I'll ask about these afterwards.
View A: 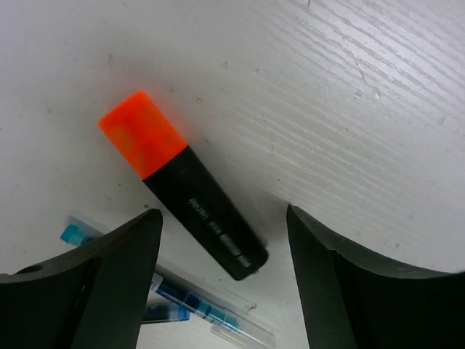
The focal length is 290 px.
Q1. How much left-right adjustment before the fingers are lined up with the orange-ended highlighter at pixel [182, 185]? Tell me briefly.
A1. Just about 1.9 cm to the left.

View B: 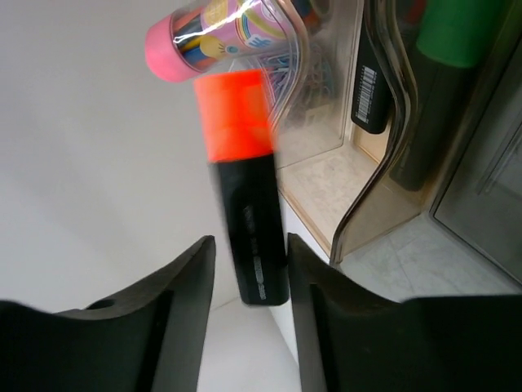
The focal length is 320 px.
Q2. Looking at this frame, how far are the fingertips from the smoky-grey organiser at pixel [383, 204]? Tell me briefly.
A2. That's about 7.3 cm.

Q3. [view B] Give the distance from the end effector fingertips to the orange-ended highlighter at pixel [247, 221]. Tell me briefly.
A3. My estimate: 2.7 cm.

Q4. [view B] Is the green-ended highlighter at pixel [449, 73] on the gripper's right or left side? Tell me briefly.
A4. Right, as far as I can tell.

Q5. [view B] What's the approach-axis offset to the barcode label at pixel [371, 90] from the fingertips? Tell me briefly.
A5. Approx. 6.6 cm.

